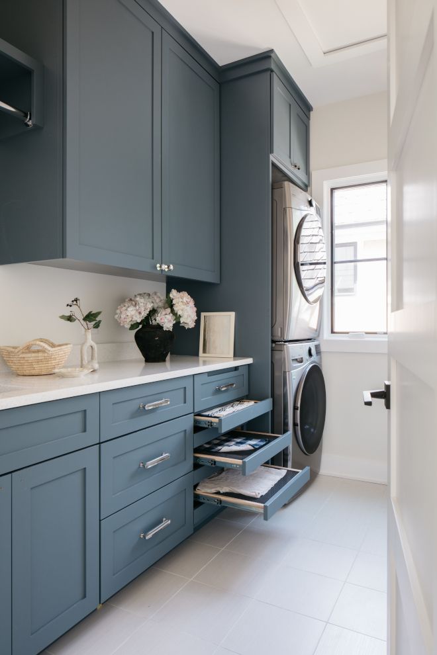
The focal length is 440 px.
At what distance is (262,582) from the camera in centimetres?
178

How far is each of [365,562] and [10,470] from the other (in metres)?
1.58

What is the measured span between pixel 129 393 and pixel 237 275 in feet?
4.09

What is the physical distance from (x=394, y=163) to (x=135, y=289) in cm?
189

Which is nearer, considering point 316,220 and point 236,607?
point 236,607

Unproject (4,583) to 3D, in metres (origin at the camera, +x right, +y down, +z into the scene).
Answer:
(-0.58, 0.69, 1.18)

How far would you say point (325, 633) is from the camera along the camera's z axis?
150cm

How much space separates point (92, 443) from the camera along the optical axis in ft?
4.81

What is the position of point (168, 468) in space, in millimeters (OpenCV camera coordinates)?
(-211, 596, 1840)

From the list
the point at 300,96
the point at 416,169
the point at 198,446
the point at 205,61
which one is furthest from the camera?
the point at 300,96

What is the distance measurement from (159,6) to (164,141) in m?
0.61

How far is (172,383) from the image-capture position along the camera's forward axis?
1.86 metres

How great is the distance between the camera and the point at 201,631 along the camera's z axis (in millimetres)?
1495

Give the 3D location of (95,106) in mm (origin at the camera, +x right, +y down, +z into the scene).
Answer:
(-496, -894, 1763)

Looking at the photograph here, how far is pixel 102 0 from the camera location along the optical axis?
1796 millimetres

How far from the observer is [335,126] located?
3105 mm

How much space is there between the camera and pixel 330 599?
1.68 m

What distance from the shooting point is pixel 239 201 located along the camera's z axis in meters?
2.63

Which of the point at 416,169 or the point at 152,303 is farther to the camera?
the point at 152,303

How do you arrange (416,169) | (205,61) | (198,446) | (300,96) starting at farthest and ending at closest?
1. (300,96)
2. (205,61)
3. (198,446)
4. (416,169)

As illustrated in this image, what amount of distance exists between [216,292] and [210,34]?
1.39m

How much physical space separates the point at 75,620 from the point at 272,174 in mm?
2520
